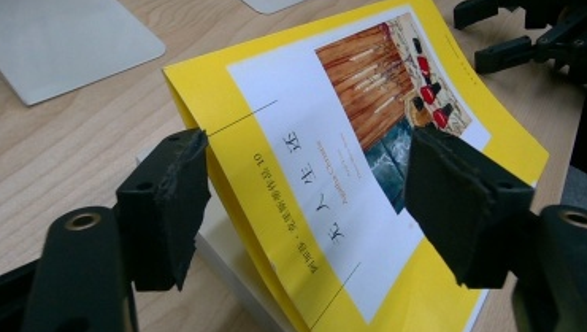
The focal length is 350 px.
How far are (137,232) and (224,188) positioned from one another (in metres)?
0.05

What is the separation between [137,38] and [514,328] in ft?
0.85

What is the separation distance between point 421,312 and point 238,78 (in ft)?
0.42

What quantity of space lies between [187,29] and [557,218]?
8.86 inches

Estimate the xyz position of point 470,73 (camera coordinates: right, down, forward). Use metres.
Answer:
(0.133, -0.069, 0.260)

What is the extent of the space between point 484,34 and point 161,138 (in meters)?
0.35

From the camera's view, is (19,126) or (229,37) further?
(229,37)

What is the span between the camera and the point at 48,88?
0.17 metres

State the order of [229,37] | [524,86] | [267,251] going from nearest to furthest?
[267,251] < [229,37] < [524,86]

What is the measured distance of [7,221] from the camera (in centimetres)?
13.1

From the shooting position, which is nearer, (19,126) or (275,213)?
(275,213)

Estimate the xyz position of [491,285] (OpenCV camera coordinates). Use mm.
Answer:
(44, 26, 77)

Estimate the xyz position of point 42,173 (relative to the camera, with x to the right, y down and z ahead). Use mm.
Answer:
(-109, 3, 145)

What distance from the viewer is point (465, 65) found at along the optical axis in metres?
0.26

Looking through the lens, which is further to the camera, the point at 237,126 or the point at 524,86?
the point at 524,86

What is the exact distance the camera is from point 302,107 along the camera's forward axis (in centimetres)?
14.2

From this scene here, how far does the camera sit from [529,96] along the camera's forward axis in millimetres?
316

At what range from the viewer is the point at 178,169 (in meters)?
0.08

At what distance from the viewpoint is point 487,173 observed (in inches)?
2.97

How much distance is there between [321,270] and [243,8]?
0.691ft

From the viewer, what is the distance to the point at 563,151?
0.922 feet

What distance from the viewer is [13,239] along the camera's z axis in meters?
0.13

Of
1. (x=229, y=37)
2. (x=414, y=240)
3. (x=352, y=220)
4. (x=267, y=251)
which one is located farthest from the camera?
(x=229, y=37)
